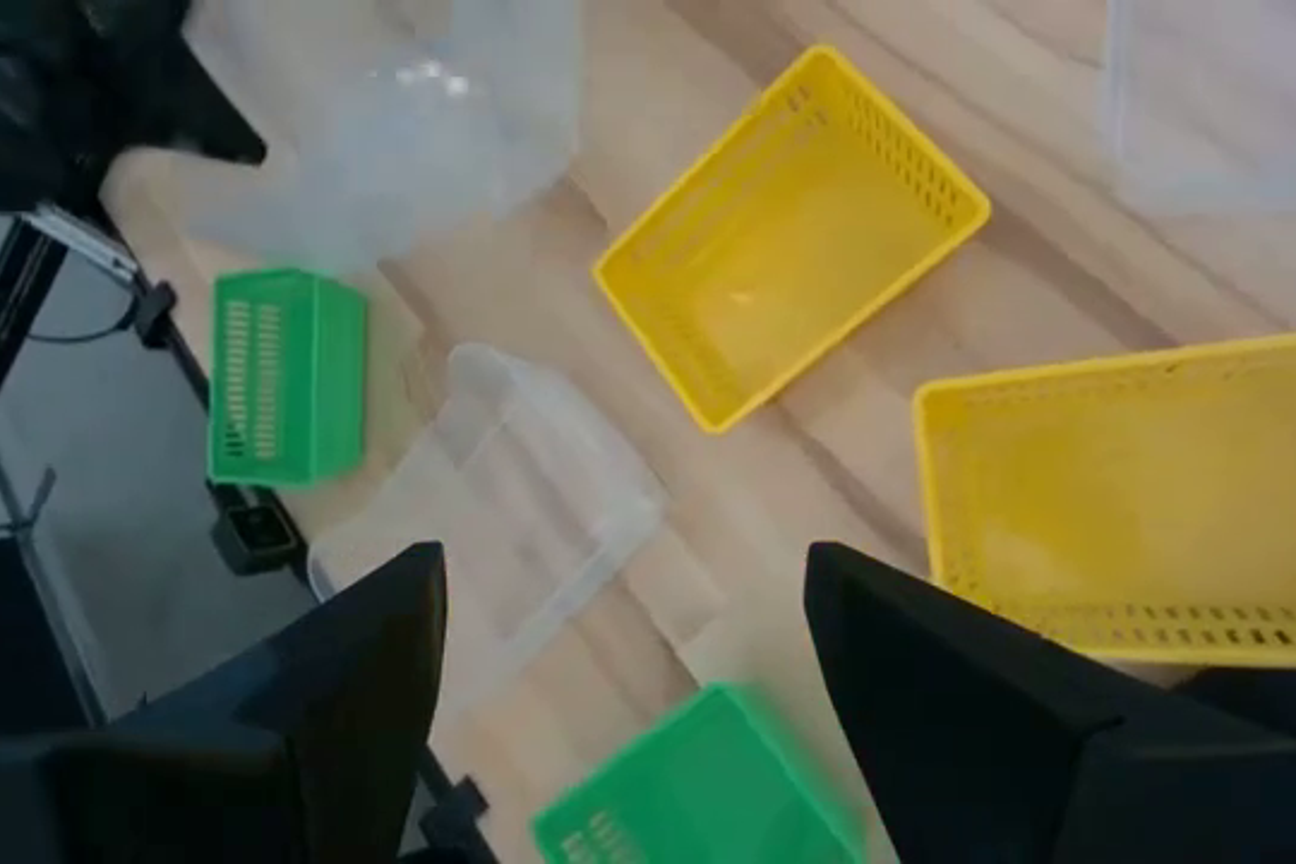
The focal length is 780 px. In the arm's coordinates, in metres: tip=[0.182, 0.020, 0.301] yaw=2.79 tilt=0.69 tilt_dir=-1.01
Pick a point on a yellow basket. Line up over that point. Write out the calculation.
Yellow basket: at (1131, 471)
Going straight down, the gripper lands at: (920, 503)
Error right in the image ≈ 0.077 m
Error up in the image ≈ 0.013 m
Image right, in the arm's axes = (cos(yaw), sin(yaw)) = (cos(2.79), sin(2.79)) = (-0.939, 0.344)
Image up, in the arm's axes = (-sin(yaw), cos(yaw)) = (-0.344, -0.939)
Move = error right × image right + error up × image up = 0.077 × (-0.939, 0.344) + 0.013 × (-0.344, -0.939) = (-0.077, 0.014) m
New position = tip + move = (0.182, 0.020) + (-0.077, 0.014) = (0.105, 0.034) m
Distance to move = √((-0.077)² + 0.014²) = 0.078 m
Lined up already (within 0.02 m)? 0.078 ≥ 0.02, so no
